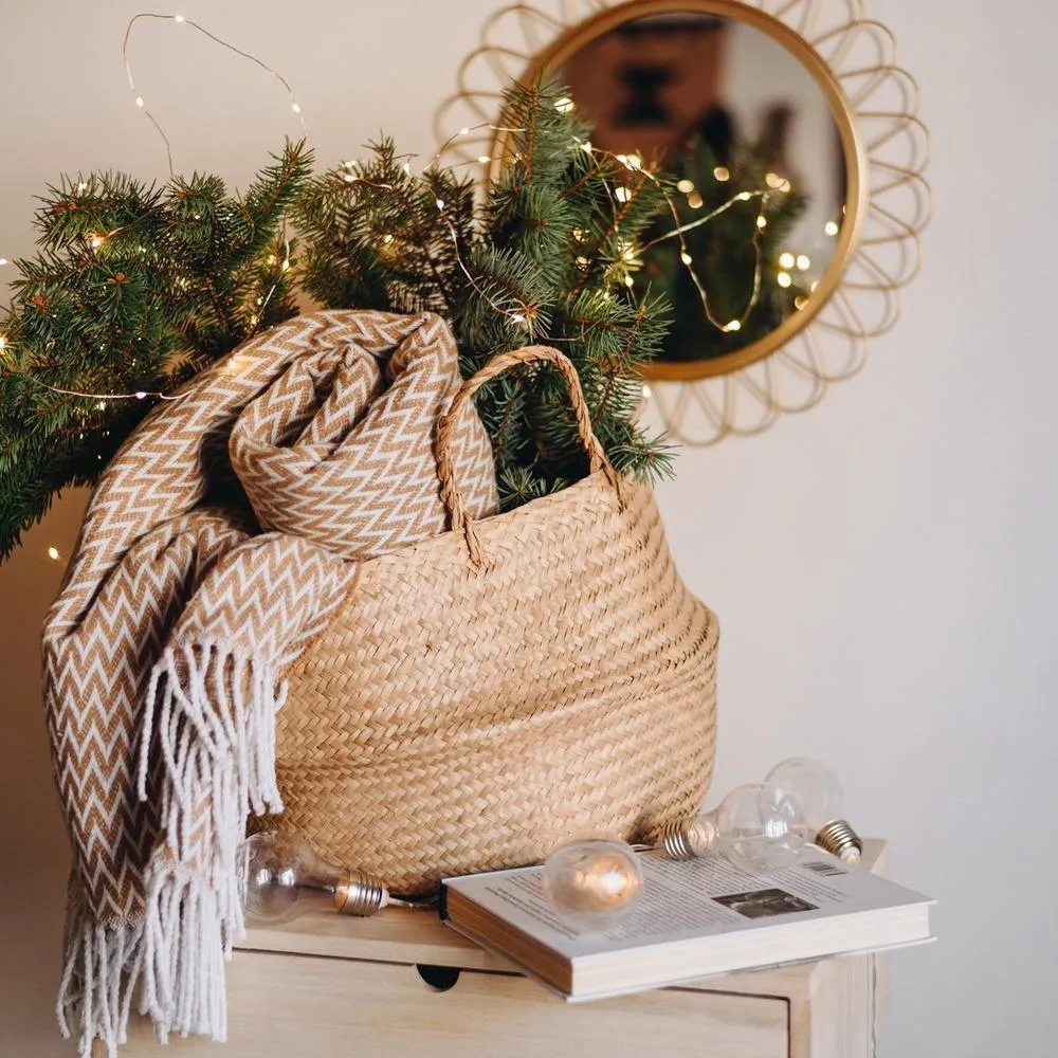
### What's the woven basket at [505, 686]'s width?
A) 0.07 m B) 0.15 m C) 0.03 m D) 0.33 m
D)

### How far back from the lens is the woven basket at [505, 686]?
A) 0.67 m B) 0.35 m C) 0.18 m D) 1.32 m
D)

